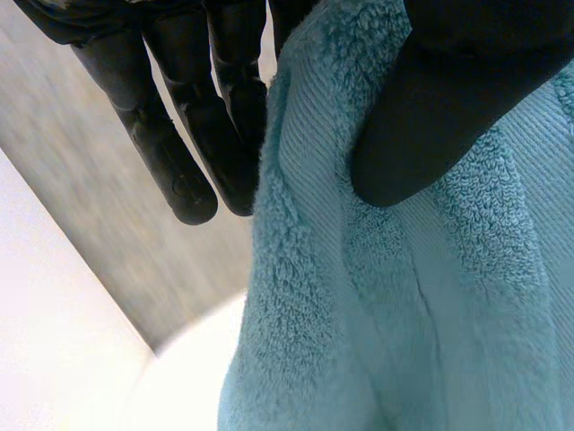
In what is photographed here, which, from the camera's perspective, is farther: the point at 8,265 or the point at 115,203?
the point at 115,203

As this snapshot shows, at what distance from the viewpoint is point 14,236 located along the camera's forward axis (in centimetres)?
47.9

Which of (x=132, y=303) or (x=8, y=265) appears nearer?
(x=8, y=265)

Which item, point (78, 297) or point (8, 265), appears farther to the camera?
point (78, 297)

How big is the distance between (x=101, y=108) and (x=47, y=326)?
347mm

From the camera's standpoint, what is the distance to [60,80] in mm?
565

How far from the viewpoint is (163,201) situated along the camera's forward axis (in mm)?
608

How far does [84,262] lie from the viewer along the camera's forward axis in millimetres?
591

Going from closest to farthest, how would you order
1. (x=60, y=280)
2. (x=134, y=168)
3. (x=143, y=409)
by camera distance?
1. (x=143, y=409)
2. (x=60, y=280)
3. (x=134, y=168)

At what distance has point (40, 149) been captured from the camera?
0.576 meters

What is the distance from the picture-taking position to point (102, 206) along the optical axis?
59.9cm

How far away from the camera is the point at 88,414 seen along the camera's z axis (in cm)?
41.2

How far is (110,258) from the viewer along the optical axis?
61.2 cm

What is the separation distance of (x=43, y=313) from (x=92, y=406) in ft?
0.431

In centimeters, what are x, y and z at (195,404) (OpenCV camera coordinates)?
(-9.8, 19.9, 37.3)

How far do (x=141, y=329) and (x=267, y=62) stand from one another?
52.1cm

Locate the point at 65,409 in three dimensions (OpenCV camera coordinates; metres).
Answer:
(-0.248, 0.212, 0.389)

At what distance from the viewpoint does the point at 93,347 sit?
48.9 cm

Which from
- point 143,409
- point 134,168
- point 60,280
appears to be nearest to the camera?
point 143,409

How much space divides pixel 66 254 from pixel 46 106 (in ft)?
0.800

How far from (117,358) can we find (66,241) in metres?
0.213

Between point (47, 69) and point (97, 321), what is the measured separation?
408 mm

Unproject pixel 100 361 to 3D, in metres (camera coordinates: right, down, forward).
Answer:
(-0.259, 0.198, 0.483)
